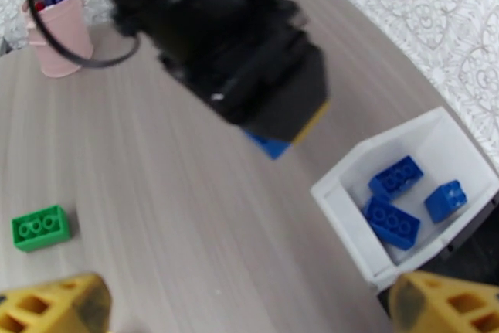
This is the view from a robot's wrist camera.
[request] Does dragging the small green brick located at [41, 229] rightward take it away from the middle of the image?
[reply] no
[request] On which side should I place a label so it sits over the small green brick located at [41, 229], right or left?
[reply] left
